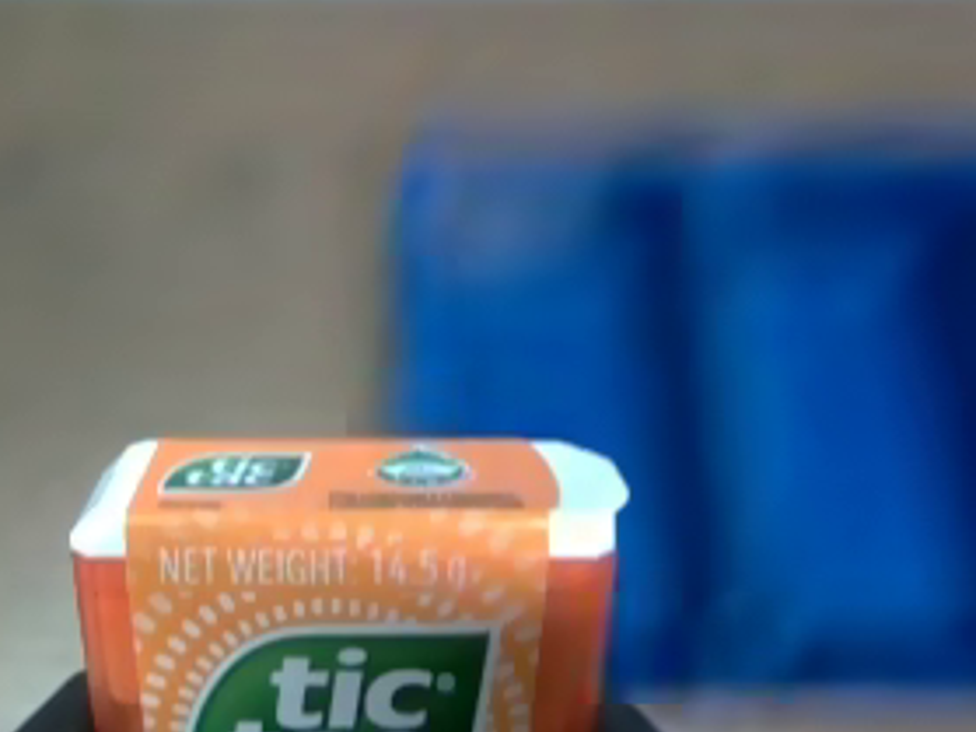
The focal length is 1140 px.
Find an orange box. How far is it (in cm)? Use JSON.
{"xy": [341, 590], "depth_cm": 7.5}
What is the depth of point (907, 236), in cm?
39.6
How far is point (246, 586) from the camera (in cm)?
7.5
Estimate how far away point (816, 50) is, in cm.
44.7
